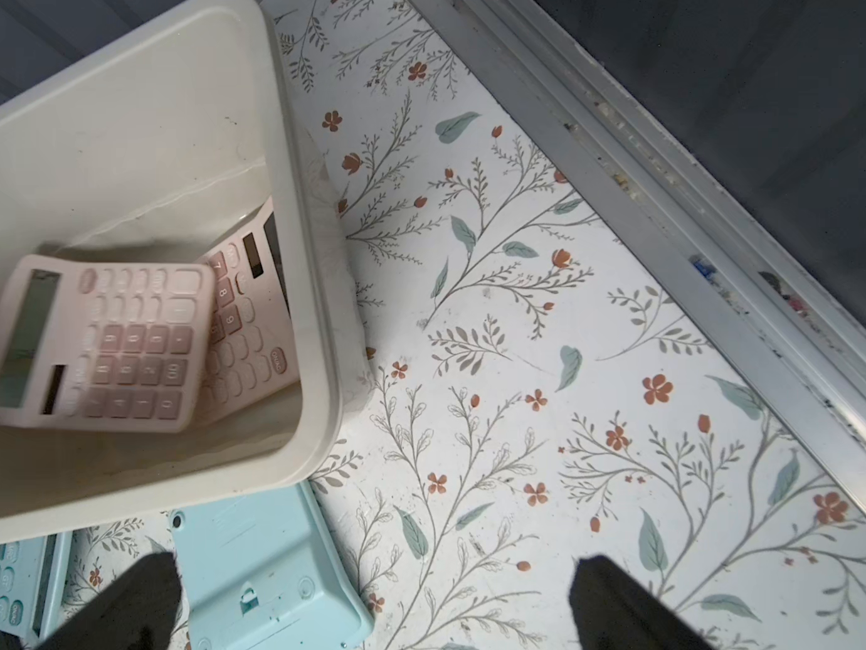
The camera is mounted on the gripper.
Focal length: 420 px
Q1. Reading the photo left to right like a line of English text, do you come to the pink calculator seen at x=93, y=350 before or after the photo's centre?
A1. before

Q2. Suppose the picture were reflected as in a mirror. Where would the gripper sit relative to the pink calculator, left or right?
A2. left

